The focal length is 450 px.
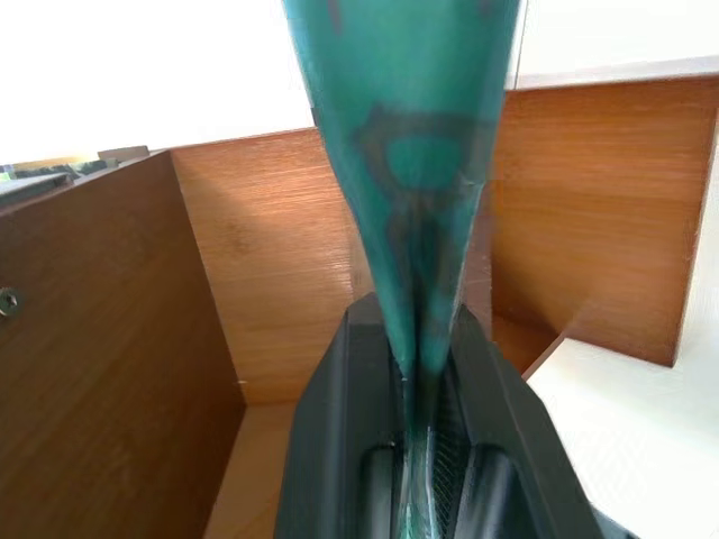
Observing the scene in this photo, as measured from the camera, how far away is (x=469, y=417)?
0.200 ft

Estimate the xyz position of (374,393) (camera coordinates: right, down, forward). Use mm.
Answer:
(2, 17, 63)

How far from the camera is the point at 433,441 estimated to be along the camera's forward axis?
0.07m

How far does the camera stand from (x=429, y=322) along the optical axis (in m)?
0.07

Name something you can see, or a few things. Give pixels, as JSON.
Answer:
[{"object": "book", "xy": [404, 134]}]

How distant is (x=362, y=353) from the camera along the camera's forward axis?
0.07m

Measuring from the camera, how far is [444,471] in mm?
67

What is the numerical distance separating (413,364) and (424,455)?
0.056 feet

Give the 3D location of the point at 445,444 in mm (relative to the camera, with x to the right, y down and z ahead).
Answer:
(13, 26, 66)

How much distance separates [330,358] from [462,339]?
2.1 cm

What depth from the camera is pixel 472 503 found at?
63 mm

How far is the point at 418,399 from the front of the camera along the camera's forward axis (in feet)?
0.23

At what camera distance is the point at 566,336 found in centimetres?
30.9
